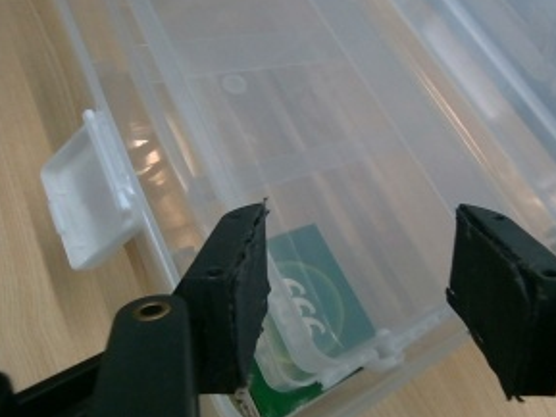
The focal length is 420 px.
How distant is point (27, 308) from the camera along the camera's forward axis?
0.260 m

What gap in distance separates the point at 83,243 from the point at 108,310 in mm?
60

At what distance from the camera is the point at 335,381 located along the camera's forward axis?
19.0 centimetres

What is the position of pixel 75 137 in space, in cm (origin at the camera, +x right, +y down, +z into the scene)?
(-10.9, -3.9, 24.0)

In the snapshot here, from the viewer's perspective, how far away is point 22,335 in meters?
0.253

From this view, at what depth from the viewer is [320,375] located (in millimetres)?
187

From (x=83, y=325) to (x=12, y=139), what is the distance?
14.6 cm

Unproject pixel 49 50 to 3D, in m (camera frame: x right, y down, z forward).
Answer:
(-0.184, -0.128, 0.358)

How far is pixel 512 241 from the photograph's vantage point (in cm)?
8.0

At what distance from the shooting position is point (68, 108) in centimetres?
33.6

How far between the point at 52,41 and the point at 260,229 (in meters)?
0.352

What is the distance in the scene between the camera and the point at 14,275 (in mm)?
268

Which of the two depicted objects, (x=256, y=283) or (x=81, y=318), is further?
(x=81, y=318)

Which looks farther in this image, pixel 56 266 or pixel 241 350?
pixel 56 266

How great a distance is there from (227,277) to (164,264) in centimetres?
13.3

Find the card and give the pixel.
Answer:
(312, 316)

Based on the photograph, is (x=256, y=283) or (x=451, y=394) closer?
(x=256, y=283)

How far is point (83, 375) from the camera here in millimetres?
68
